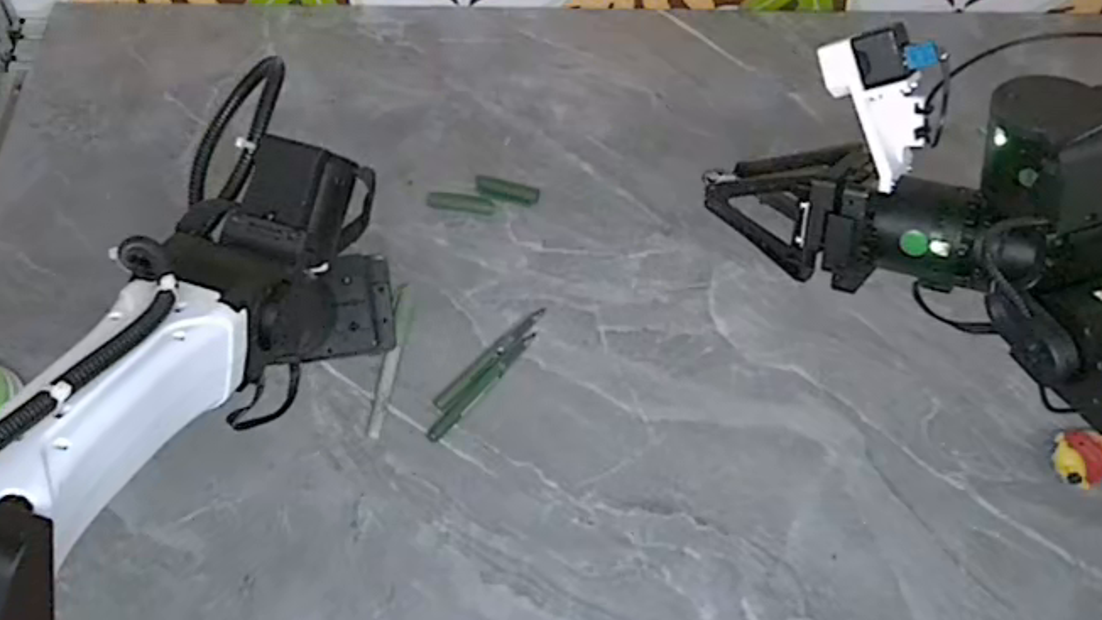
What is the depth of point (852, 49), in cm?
70.4
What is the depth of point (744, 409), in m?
0.976
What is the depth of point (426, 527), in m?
0.912
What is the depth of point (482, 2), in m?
1.256
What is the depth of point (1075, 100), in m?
0.640
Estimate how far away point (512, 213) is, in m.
1.088
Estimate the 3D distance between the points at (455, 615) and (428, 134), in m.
0.445
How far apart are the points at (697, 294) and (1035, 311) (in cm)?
42.9
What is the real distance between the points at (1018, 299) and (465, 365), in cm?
47.6
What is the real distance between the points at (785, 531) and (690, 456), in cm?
8.8
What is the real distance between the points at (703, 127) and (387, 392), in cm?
39.0
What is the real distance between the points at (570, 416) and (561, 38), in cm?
41.0
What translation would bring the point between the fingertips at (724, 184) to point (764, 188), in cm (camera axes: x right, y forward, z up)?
1.5, -5.3, -0.1
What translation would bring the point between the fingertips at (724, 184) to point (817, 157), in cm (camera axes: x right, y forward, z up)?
5.7, -0.3, 1.7
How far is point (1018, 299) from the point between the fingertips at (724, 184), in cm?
19.6
